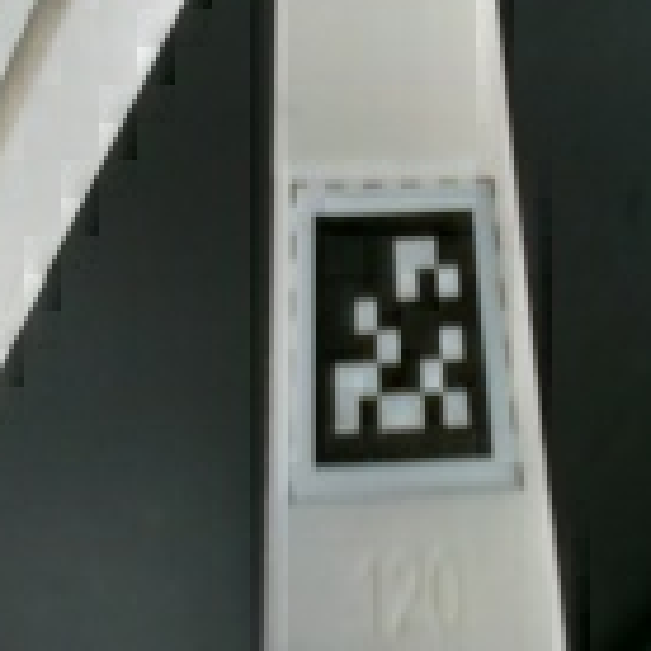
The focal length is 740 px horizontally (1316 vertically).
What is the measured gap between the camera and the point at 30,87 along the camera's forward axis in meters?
0.193

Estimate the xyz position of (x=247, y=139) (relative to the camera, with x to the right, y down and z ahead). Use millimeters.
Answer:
(-25, -34, 246)

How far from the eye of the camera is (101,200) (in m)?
0.245

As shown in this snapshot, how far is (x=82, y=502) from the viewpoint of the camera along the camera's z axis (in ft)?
0.965

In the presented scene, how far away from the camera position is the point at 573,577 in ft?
1.275

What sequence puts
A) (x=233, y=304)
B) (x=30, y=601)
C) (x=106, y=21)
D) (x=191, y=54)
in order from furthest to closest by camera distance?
(x=30, y=601)
(x=233, y=304)
(x=191, y=54)
(x=106, y=21)

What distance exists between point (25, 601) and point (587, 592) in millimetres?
279

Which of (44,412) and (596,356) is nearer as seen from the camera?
(44,412)

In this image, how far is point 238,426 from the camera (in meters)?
0.295

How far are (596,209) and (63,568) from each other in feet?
0.746

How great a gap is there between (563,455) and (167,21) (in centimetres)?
23.0

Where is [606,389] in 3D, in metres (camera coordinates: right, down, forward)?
(0.128, 0.016, 0.334)

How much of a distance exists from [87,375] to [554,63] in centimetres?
17.6

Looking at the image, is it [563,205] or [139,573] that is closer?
[563,205]

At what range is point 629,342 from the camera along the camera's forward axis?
0.324 metres

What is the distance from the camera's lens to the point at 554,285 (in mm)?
301

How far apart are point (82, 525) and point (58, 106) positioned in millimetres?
131

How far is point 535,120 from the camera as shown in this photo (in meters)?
0.267

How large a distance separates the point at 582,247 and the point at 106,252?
181 mm

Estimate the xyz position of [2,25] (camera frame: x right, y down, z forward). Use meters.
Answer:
(-0.077, -0.040, 0.185)

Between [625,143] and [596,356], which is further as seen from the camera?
[596,356]

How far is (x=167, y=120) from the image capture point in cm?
23.8

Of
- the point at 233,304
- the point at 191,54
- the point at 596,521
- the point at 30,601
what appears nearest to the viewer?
the point at 191,54
